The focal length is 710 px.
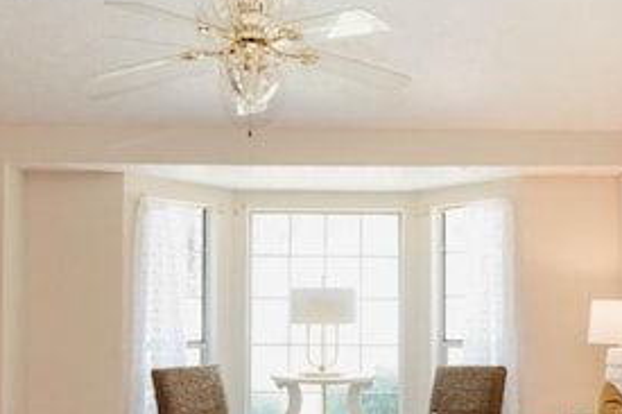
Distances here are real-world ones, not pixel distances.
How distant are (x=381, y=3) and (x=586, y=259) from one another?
8.02 ft

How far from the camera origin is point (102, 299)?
4816mm

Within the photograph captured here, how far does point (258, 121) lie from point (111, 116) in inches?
35.8

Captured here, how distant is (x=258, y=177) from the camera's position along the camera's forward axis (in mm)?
5130

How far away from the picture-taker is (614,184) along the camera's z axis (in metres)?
4.94

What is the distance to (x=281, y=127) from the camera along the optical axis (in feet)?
15.4

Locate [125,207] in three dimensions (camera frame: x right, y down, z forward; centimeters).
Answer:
(-126, 2, 494)

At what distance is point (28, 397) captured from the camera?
187 inches

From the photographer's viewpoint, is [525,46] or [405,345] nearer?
[525,46]

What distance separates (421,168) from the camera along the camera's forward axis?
4.72 metres

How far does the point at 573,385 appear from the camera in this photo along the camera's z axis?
470 centimetres

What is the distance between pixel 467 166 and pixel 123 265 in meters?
2.40

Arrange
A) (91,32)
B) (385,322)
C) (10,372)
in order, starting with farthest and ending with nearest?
(385,322)
(10,372)
(91,32)

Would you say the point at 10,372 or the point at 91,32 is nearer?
the point at 91,32

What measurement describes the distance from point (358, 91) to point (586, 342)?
7.67 ft

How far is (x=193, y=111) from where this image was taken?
4513mm

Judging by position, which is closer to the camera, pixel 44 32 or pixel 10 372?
pixel 44 32

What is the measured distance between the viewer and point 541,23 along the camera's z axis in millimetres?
3669

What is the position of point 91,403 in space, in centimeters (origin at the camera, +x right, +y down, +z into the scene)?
(-148, 133, 471)

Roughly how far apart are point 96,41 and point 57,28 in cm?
19

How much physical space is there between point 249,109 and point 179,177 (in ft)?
8.76

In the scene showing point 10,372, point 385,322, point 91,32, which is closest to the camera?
point 91,32

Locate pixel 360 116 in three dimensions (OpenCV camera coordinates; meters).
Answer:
(0.32, -0.55, 4.54)
